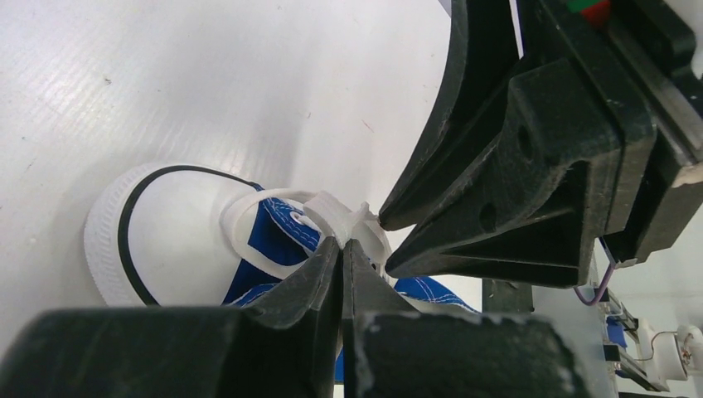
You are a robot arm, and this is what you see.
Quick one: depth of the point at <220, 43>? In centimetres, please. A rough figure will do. 22 centimetres
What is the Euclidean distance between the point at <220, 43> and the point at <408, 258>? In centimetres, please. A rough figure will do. 18 centimetres
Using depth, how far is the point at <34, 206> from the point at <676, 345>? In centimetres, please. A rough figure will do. 121 centimetres
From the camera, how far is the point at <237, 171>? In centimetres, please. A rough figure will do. 21 centimetres
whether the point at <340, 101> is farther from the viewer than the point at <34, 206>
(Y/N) Y
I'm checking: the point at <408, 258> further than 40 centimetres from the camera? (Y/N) N
